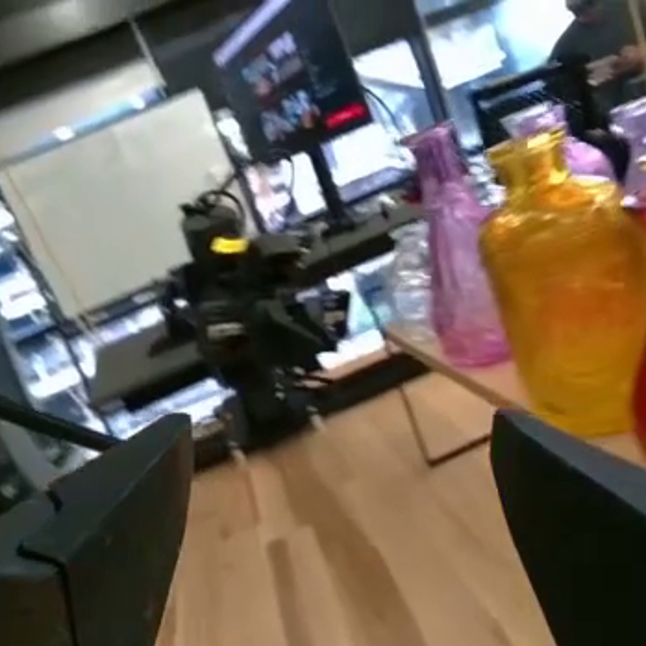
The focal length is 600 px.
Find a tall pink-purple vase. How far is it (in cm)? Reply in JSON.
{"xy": [467, 323], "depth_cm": 37.0}
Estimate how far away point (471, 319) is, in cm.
36.8
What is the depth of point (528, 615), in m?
0.367
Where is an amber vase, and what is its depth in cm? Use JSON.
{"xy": [561, 239], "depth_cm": 23.8}
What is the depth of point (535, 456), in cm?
9.0
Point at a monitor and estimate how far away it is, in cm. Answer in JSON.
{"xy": [282, 58], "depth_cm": 130.6}
